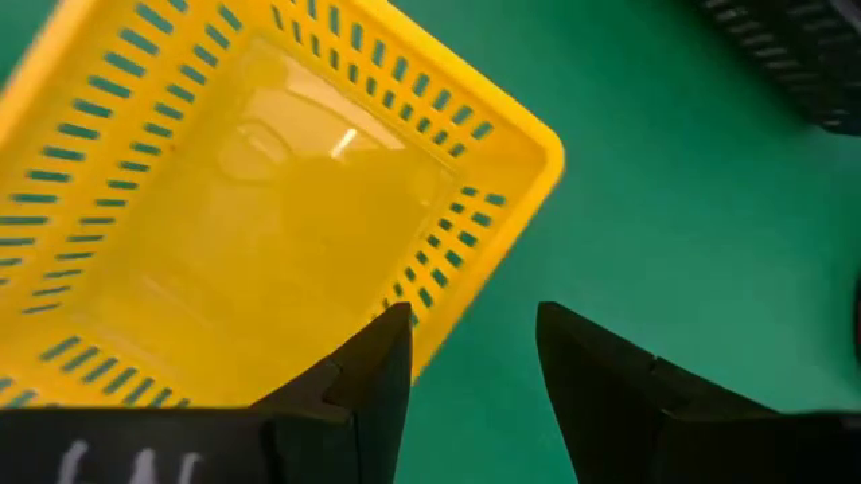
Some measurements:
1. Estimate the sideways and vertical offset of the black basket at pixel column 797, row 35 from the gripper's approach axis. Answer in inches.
Right by 4.2 in, then up by 2.7 in.
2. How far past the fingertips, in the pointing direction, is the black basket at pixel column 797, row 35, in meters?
About 0.057 m.
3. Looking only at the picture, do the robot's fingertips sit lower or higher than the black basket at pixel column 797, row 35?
Lower.
